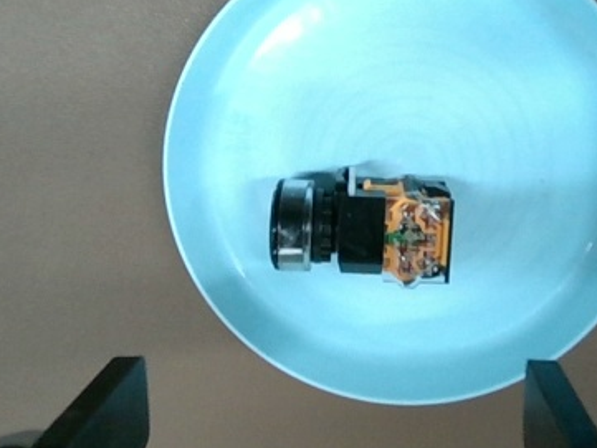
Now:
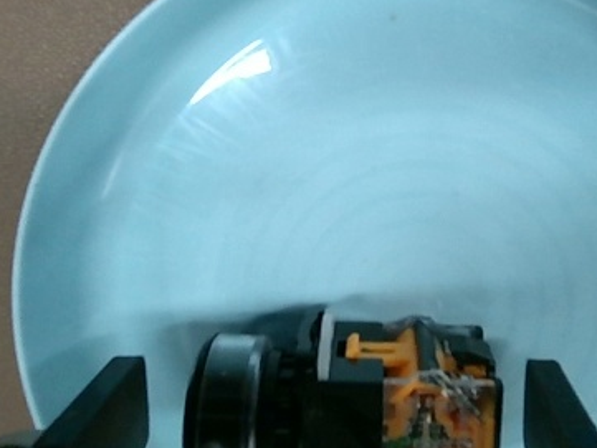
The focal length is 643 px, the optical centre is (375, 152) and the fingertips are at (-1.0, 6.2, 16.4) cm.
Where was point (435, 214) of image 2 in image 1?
[418, 109]
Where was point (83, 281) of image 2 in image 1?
[201, 152]
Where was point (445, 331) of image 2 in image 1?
[422, 183]
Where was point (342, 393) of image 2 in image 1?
[362, 203]
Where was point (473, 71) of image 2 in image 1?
[443, 24]
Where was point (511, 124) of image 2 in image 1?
[465, 57]
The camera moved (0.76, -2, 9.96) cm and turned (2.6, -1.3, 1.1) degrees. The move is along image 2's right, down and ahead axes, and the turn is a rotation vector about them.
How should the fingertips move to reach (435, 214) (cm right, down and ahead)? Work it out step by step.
In image 1: (418, 109)
Lens distortion: small
Corrected for the turn = (418, 109) rotated by (-2.6, 1.3, -1.1) degrees = (432, 137)
Shift in y = 137 - 214 = -77 px
Pixels from centre = 137 - 152 = -15 px
Depth = (focal length · move down - pixels from centre · move ahead) / shift = (643 · (-2) - (-15) · 9.96) / (-77) = (-1286 - (-149.4)) / (-77) = -1136.6 / (-77) = 14.8 cm
Right of the camera = (x - centre x) · depth / focal length = (435 - 375) · 14.8 / 643 = 1.4 cm
Down from the camera = (y - centre y) · depth / focal length = (214 - 152) · 14.8 / 643 = 1.4 cm
From the fingertips = (right, down, depth) - fingertips = (1.4, 1.4, 14.8) - (-1.0, 6.2, 16.4) = (2.4, -4.8, -1.6) cm
Would the fingertips close on that exact spot? no
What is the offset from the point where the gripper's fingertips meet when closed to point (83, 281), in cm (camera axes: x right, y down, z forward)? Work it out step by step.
In image 1: (201, 152)
Lens distortion: small
Corrected for the turn = (201, 152) rotated by (-2.6, 1.3, -1.1) degrees = (217, 184)
Shift in x = 217 - 83 = 134 px
Pixels from centre = 217 - 375 = -158 px
Depth = (focal length · move right - pixels from centre · move ahead) / shift = (643 · 0.76 - (-158) · 9.96) / 134 = (488.68 - (-1573.68)) / 134 = 2062.36 / 134 = 15.4 cm
Right of the camera = (x - centre x) · depth / focal length = (83 - 375) · 15.4 / 643 = -7.0 cm
Down from the camera = (y - centre y) · depth / focal length = (281 - 152) · 15.4 / 643 = 3.1 cm
From the fingertips = (right, down, depth) - fingertips = (-7.0, 3.1, 15.4) - (-1.0, 6.2, 16.4) = (-6.0, -3.1, -1.0) cm
Would the fingertips close on that exact spot? no
